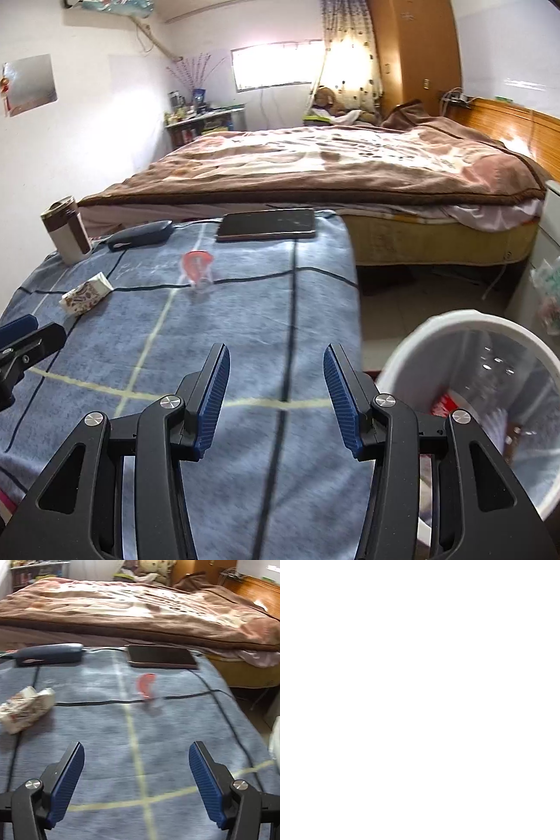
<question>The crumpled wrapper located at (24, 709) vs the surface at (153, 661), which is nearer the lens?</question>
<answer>crumpled wrapper located at (24, 709)</answer>
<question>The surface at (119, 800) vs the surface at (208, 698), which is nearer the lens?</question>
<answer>surface at (119, 800)</answer>
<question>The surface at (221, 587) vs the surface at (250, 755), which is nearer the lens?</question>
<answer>surface at (250, 755)</answer>
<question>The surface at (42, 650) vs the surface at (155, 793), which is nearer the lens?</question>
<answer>surface at (155, 793)</answer>
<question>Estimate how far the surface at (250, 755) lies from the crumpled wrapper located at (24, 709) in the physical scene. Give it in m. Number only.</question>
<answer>0.313</answer>
